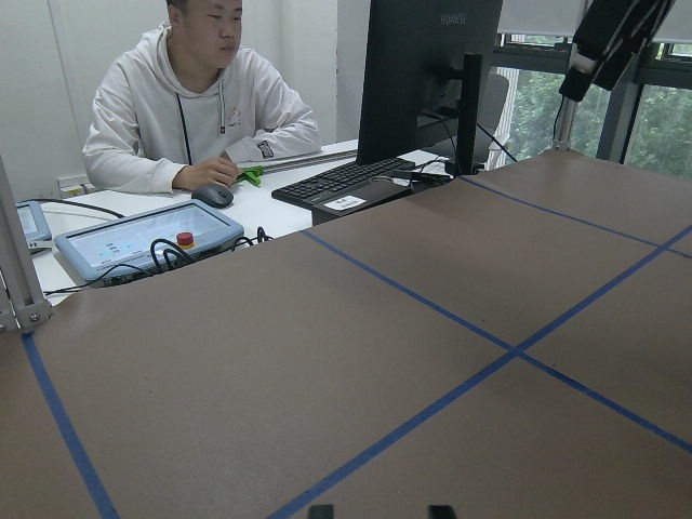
Operator: Range to the surface at (482, 291)?
(A) 41 centimetres
(B) 65 centimetres
Robot: B
Operator: Note to self: check how much farther the surface at (384, 223) is from the camera than the surface at (91, 406).
(A) 38 centimetres
(B) 172 centimetres
(C) 81 centimetres
Robot: A
Operator: State how much farther from the camera the surface at (172, 344) is than the surface at (120, 402).
(A) 8 centimetres
(B) 17 centimetres
(C) 34 centimetres
(D) 4 centimetres
Robot: A
Operator: how far between the surface at (91, 406) and the surface at (215, 67)
(A) 25 centimetres
(B) 219 centimetres
(C) 106 centimetres
(D) 51 centimetres
Robot: C
Operator: How much is the distance from the surface at (418, 78) to the surface at (384, 223)?
(A) 74 centimetres
(B) 9 centimetres
(C) 37 centimetres
(D) 19 centimetres
Robot: C
